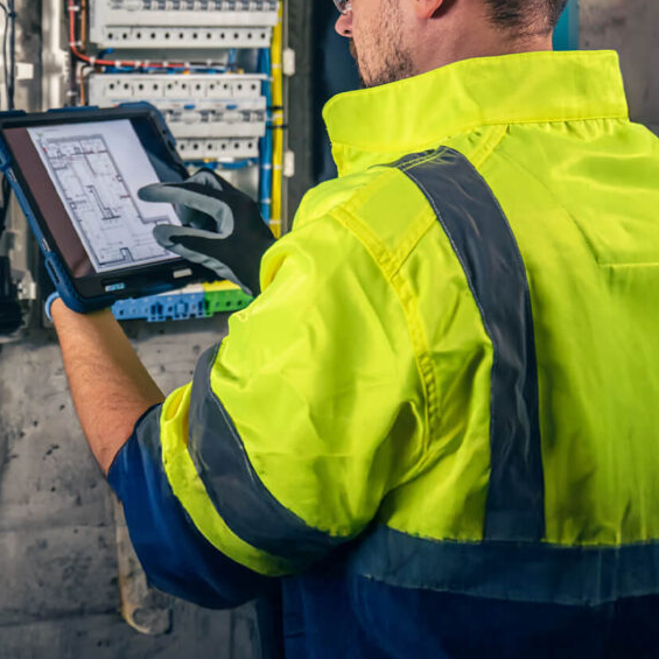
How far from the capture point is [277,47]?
2452 mm

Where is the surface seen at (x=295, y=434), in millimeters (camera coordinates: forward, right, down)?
(1184, -31, 94)

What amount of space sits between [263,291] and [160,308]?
3.62 feet

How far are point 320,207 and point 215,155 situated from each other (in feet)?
3.86

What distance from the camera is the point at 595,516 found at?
1.26 meters

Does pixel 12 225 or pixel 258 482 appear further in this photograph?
pixel 12 225

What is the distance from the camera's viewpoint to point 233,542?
1.26 metres

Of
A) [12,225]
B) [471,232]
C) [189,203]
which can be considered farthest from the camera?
[12,225]

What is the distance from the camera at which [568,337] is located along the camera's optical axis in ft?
4.02

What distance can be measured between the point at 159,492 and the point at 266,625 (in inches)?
11.8

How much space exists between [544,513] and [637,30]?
181 centimetres

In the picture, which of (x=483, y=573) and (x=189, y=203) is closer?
(x=483, y=573)

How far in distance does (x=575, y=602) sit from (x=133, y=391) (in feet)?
1.81

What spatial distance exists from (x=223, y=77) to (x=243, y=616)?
1052 mm

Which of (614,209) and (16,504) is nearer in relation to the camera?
(614,209)

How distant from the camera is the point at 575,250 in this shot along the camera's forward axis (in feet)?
4.05

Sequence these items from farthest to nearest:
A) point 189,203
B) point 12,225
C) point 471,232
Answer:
point 12,225
point 189,203
point 471,232

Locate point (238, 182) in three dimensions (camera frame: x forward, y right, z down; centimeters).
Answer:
(247, -17, -28)

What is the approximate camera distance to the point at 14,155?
1.81m

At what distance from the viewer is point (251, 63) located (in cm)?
245

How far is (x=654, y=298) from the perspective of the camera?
1289mm

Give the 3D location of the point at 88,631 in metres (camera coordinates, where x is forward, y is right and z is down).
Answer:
(2.49, -0.46, 0.58)

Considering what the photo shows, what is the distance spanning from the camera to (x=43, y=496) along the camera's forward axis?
2.43 metres
